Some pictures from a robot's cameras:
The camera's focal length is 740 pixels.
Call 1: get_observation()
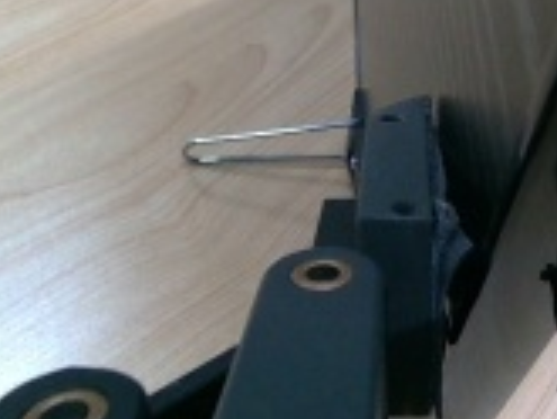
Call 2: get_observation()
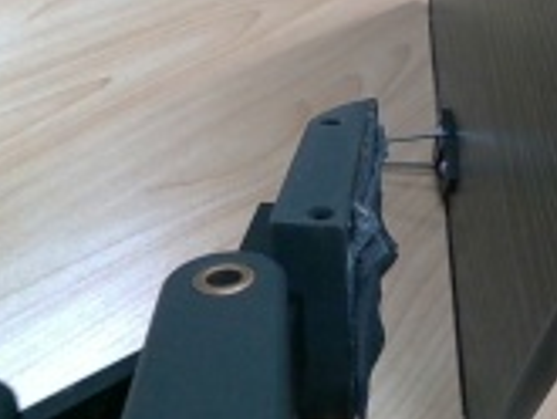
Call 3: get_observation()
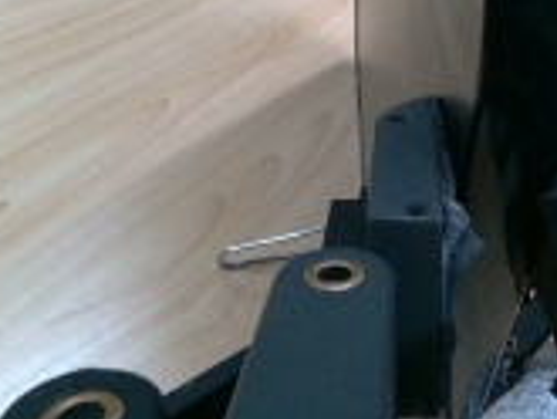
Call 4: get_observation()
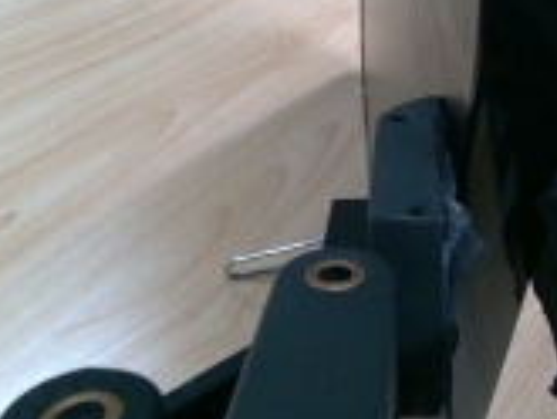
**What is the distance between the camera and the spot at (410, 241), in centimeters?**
7.9 centimeters

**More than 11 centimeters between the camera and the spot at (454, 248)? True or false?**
false

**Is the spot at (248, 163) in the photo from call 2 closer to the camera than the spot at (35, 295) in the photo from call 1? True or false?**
false

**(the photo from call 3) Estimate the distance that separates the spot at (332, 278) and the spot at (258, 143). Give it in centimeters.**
33.0 centimeters

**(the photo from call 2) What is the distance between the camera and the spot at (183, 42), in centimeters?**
37.7 centimeters

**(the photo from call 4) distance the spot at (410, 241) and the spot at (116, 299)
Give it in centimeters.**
27.4 centimeters

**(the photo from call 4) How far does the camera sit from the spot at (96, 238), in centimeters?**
35.3 centimeters

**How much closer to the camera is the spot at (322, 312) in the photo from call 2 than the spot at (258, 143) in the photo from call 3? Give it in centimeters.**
32.3 centimeters

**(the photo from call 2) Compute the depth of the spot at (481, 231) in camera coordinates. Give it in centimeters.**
27.9 centimeters

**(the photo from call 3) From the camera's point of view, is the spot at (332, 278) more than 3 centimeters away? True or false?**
true

